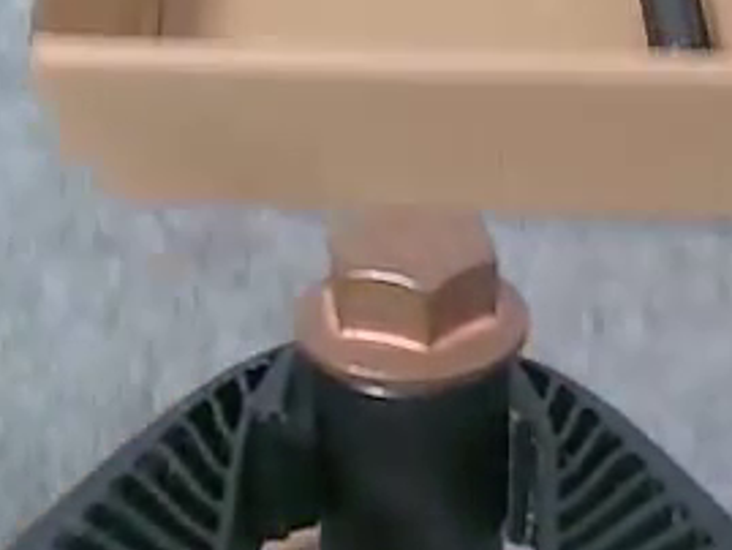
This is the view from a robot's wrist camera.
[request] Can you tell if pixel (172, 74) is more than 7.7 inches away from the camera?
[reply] Yes
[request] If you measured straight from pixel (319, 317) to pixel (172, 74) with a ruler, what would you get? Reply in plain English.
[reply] About 7.5 inches apart.
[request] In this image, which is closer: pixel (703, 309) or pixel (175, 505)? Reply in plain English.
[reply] Pixel (175, 505) is in front.
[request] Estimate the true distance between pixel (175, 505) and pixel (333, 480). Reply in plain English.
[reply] I'd say 0.9 inches.
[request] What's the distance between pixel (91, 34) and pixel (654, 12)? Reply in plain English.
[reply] Roughly 6.3 inches.
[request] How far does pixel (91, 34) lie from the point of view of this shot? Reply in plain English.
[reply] Roughly 13.7 inches.
